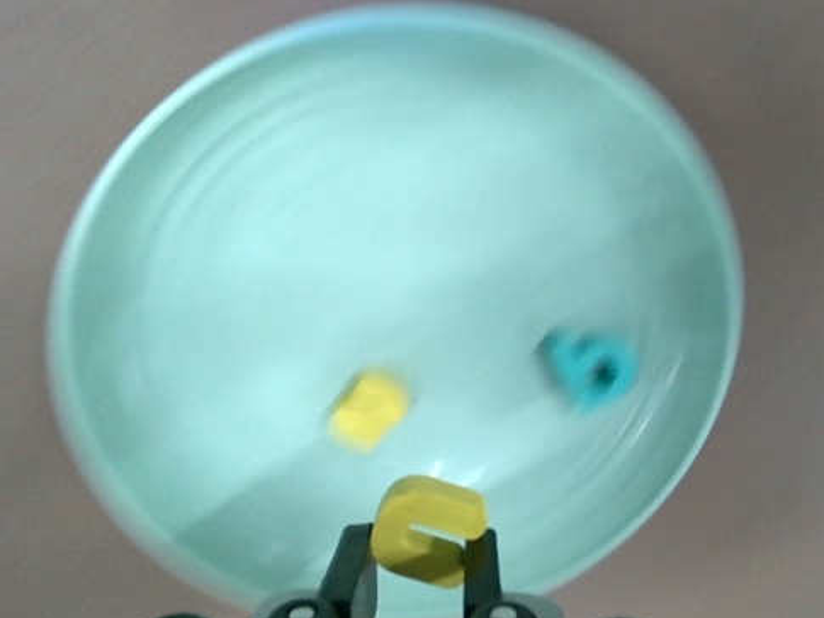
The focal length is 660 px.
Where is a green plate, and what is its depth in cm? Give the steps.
Position in the image: (395, 207)
Opposite edges: (49, 316), (741, 287)
Span in the image = √((741 - 49)² + (316 - 287)²) = 693 px
True span ≈ 19.4 cm
Depth = focal length · true span / span in the image = 660 · 19.4 / 693 = 18.5 cm
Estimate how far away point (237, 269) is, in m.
0.194
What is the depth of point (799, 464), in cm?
26.4
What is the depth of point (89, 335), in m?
0.179
